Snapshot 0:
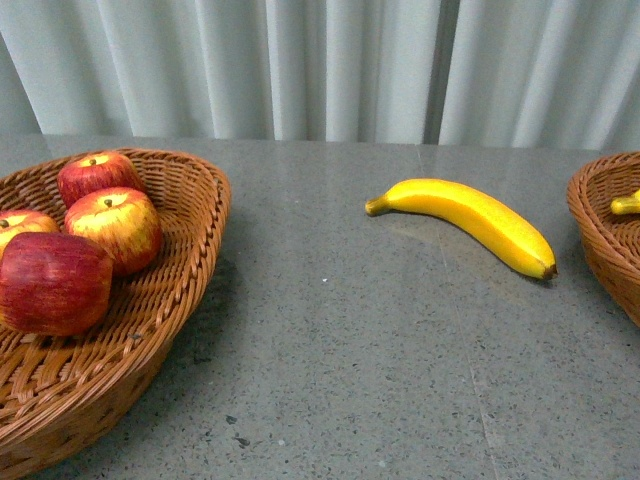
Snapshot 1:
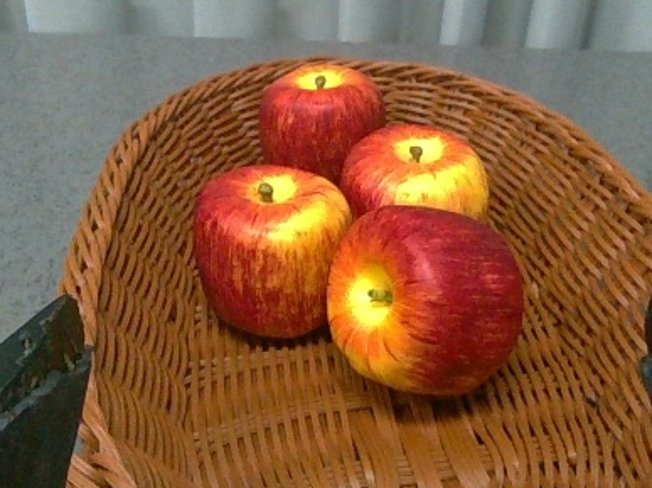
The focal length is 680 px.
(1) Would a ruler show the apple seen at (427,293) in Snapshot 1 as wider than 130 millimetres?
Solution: No.
